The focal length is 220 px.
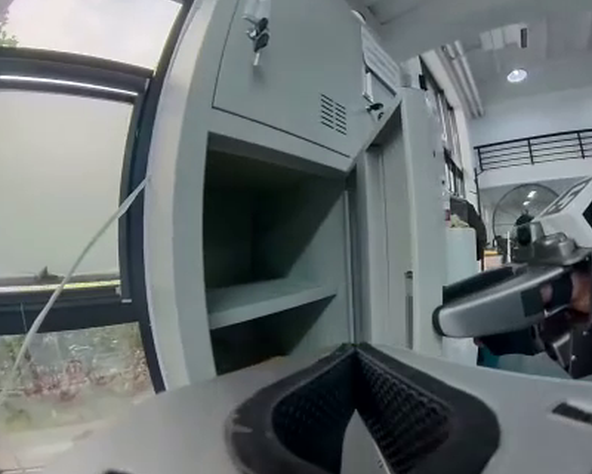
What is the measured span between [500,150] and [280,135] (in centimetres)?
764.0

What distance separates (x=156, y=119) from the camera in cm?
75.2

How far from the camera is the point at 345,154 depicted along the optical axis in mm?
387

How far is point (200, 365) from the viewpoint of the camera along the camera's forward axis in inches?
8.64

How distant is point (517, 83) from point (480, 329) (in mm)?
8406

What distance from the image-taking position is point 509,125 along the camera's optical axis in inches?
165.67

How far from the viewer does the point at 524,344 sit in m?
0.13

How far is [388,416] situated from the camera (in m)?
0.07

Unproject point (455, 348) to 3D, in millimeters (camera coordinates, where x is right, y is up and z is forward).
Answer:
(642, -483, 723)

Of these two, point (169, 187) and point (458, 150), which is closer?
point (169, 187)

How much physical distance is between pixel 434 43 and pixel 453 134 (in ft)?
15.91

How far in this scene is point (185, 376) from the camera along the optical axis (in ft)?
0.72

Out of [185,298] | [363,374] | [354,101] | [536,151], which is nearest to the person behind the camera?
[363,374]

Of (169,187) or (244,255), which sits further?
(244,255)

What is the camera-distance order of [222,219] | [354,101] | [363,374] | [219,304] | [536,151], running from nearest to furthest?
[363,374]
[219,304]
[354,101]
[222,219]
[536,151]

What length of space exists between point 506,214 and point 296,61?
6.96m

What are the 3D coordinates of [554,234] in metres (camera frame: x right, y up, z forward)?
(0.216, 0.002, 0.112)

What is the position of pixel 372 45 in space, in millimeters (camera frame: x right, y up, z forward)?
(182, 536, 481)

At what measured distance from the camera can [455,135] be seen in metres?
4.71

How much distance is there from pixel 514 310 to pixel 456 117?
7209 mm

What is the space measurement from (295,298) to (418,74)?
9.948 feet

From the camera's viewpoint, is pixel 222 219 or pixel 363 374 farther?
pixel 222 219

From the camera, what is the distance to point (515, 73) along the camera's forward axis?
324.0cm
